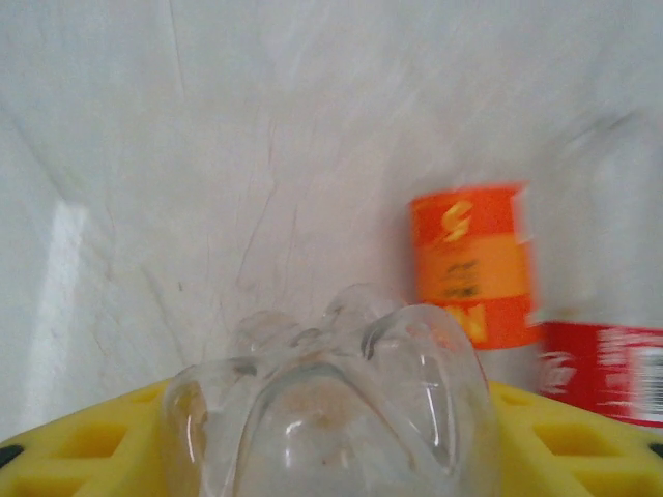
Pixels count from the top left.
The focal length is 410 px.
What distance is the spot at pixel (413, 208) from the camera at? About 20.9 cm
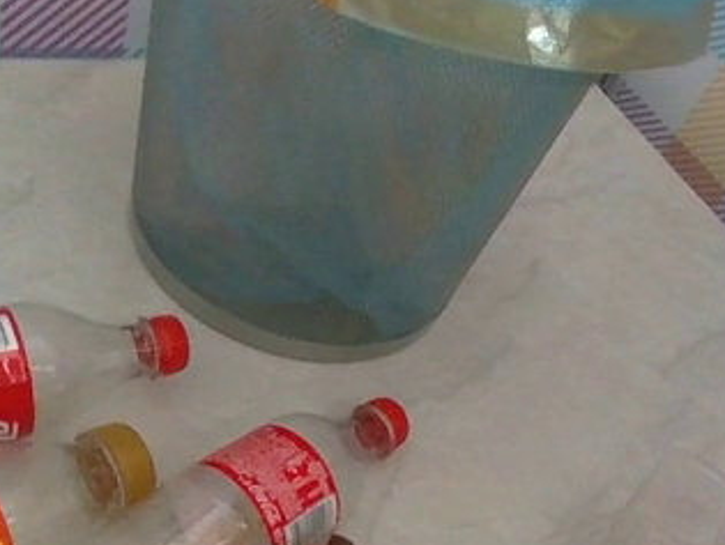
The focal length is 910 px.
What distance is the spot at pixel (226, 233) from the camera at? About 48.2 cm
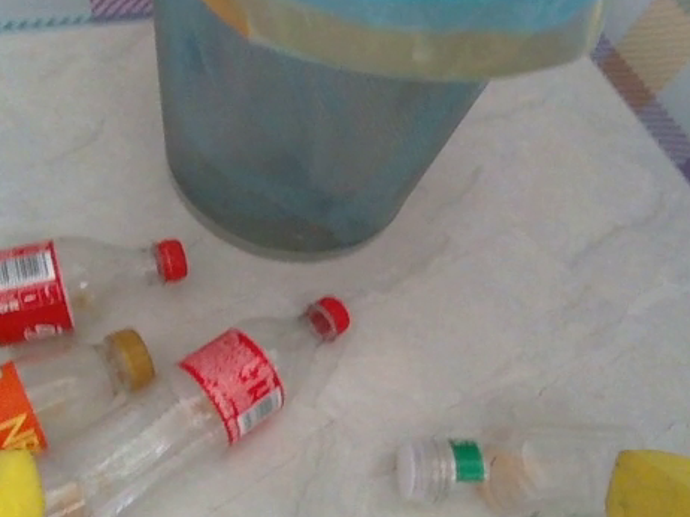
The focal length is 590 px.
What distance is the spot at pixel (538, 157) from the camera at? About 61.0 cm
